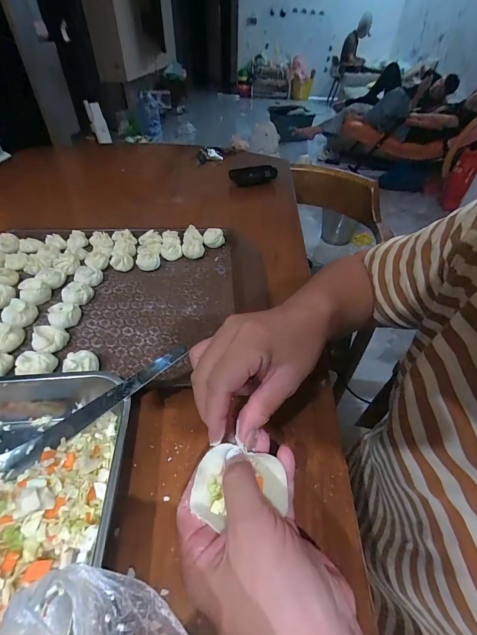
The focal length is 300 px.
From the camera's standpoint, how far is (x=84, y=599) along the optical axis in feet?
0.38

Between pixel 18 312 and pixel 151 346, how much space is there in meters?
0.16

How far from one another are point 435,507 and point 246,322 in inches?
7.01

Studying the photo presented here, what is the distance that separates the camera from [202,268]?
43.8 cm

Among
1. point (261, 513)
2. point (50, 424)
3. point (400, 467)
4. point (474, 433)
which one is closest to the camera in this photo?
point (261, 513)

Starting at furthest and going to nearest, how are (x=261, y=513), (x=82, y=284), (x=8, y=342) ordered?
1. (x=82, y=284)
2. (x=8, y=342)
3. (x=261, y=513)

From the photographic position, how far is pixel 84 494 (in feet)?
0.70

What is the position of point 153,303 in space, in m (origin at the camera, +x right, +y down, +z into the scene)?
(-0.107, -0.018, 0.376)

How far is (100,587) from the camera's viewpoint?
11.8 centimetres

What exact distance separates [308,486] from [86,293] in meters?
0.32

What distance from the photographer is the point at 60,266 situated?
406 mm

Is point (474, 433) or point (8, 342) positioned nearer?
point (474, 433)

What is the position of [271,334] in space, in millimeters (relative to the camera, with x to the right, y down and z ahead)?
(22, 12, 203)

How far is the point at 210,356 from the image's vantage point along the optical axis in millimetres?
208

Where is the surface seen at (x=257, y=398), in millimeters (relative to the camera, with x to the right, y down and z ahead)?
(13, 56, 209)

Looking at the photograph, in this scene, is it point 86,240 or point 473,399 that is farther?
point 86,240

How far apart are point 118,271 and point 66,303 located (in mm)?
94

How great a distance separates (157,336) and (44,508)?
0.18m

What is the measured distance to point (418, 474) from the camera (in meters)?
0.22

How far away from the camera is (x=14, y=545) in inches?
7.49

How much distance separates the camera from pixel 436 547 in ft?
0.64

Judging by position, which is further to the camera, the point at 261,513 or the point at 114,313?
the point at 114,313

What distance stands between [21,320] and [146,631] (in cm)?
32.9
